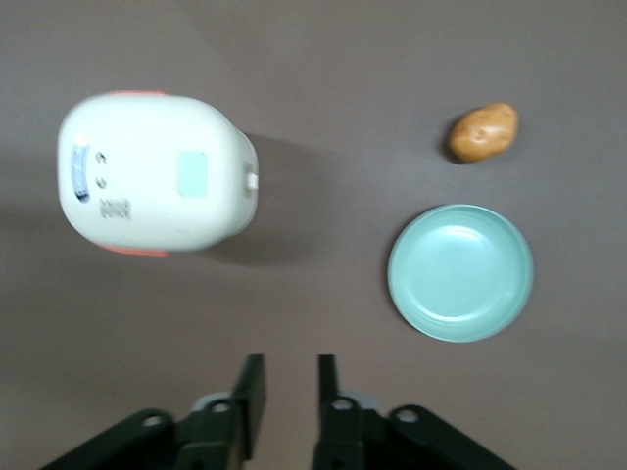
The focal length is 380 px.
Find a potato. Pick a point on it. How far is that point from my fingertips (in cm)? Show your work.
Where the fingertips would meet: pixel (294, 365), depth ≈ 15.5 cm
Potato: pixel (486, 131), depth ≈ 48.9 cm
Forward = object depth - fingertip depth = 48.9 - 15.5 = 33.4 cm
Right of the fingertips ≈ 22.9 cm
Down from the fingertips ≈ -18.9 cm
Total distance = sqrt(forward^2 + right^2 + down^2) = sqrt(33.4^2 + 22.9^2 + (-18.9)^2) = 44.7 cm
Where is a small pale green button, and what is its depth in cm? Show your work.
Location: (192, 162)
Opposite edges: (192, 151), (192, 197)
Apparent size = 197 - 151 = 46 px
Real size ≈ 4.6 cm
Distance from the camera = focal length * real size / apparent size = 380 * 4.6 / 46 = 38.0 cm
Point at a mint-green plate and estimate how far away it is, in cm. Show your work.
Location: (460, 268)
Opposite edges: (388, 273), (532, 273)
Apparent size = 532 - 388 = 144 px
Real size ≈ 20.4 cm
Distance from the camera = focal length * real size / apparent size = 380 * 20.4 / 144 = 53.8 cm
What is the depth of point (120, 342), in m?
0.584
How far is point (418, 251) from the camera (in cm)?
54.6
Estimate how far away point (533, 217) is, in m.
0.546
